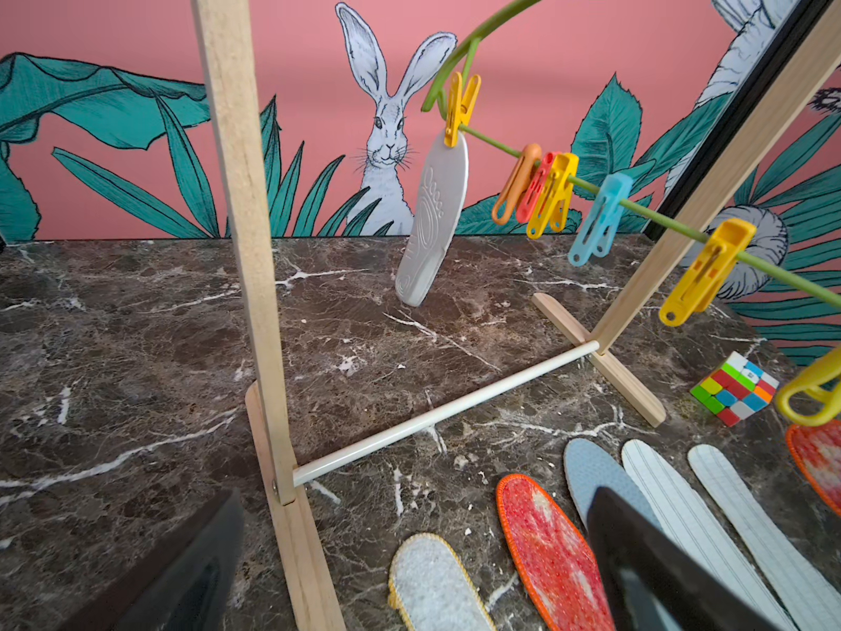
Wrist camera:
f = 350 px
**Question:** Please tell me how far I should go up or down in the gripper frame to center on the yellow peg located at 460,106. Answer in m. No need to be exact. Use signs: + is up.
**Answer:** 0.09

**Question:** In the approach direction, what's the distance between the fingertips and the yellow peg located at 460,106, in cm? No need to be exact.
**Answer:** 29

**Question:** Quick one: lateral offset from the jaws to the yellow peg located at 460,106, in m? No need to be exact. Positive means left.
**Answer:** -0.04

